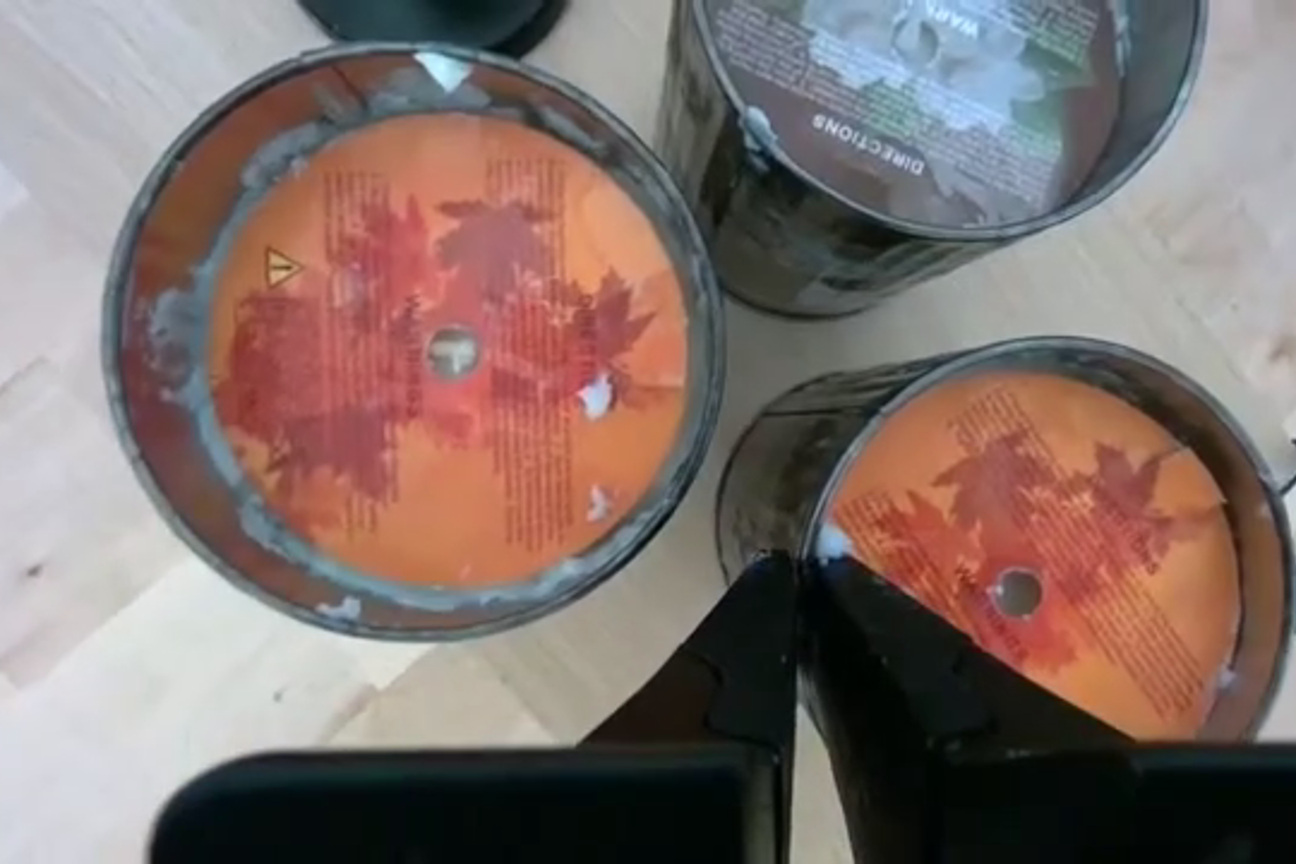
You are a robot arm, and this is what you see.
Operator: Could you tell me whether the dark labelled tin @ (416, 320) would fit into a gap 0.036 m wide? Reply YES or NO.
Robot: NO.
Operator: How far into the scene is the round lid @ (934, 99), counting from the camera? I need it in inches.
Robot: I'd estimate 4.5 in.
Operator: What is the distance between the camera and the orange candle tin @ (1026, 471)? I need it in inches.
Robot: Its depth is about 4.9 in.
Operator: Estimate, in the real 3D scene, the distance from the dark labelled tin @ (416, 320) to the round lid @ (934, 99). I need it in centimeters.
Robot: They're about 8.3 cm apart.
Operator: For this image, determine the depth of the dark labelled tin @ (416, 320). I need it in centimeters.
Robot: Approximately 11.3 cm.
